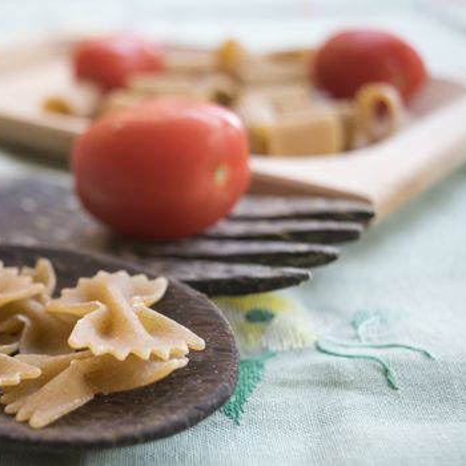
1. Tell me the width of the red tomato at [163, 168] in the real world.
about 1.8 inches
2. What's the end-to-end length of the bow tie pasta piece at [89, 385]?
about 1.4 inches
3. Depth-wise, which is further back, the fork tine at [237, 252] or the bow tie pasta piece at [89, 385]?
the fork tine
